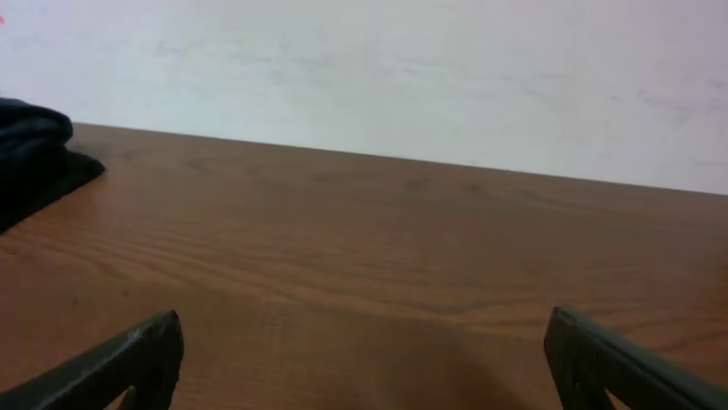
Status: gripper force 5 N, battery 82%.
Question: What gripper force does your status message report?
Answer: The reported gripper force is 5 N.

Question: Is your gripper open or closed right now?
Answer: My gripper is open.

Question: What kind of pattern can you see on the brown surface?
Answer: Wood grain

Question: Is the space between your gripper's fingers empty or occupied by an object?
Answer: Empty

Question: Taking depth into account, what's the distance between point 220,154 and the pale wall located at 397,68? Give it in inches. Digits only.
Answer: 12.0

